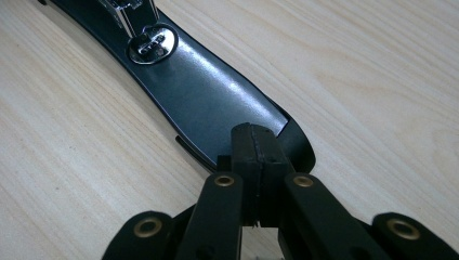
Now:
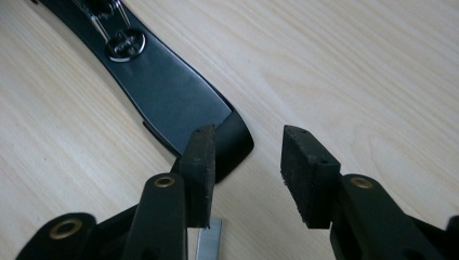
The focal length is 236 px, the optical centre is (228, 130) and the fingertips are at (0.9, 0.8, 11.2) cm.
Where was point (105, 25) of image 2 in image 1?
[131, 18]
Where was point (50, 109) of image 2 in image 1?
[62, 126]
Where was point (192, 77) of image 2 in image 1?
[236, 81]
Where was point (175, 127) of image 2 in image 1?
[220, 142]
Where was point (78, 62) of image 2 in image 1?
[94, 68]
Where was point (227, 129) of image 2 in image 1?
[285, 140]
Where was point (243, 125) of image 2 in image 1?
[302, 135]
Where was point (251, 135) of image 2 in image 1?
[312, 148]
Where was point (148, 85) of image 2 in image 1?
[183, 91]
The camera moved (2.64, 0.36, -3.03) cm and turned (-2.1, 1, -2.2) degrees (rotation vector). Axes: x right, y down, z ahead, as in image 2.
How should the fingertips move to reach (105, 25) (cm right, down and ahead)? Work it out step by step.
Match in image 1: (131, 18)
Lens distortion: small
Corrected for the turn = (131, 18) rotated by (2.1, -1, 2.2) degrees = (129, 2)
Parallax in x = 129 - 105 = 24 px
Pixels from centre = 129 - 228 = -99 px
Depth = (focal length * move right - pixels from centre * move ahead) / parallax = (236 * 2.64 - (-99) * (-3.03)) / 24 = (623.04 - 299.97) / 24 = 323.07 / 24 = 13.5 cm
Right of the camera = (x - centre x) * depth / focal length = (105 - 228) * 13.5 / 236 = -7.0 cm
Down from the camera = (y - centre y) * depth / focal length = (25 - 130) * 13.5 / 236 = -6.0 cm
From the fingertips = (right, down, depth) - fingertips = (-7.0, -6.0, 13.5) - (0.9, 0.8, 11.2) = (-7.9, -6.8, 2.3) cm
Between the fingers? no
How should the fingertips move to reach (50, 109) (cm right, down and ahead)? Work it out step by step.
Match in image 1: (62, 126)
Lens distortion: small
Corrected for the turn = (62, 126) rotated by (2.1, -1, 2.2) degrees = (56, 111)
Parallax in x = 56 - 50 = 6 px, too small to triangulate
Depth ~ 15.8 cm
Right of the camera ~ -12.1 cm
Down from the camera ~ -1.4 cm
From the fingertips = (right, down, depth) - fingertips = (-12.1, -1.4, 15.8) - (0.9, 0.8, 11.2) = (-13.0, -2.2, 4.6) cm
Between the fingers? no
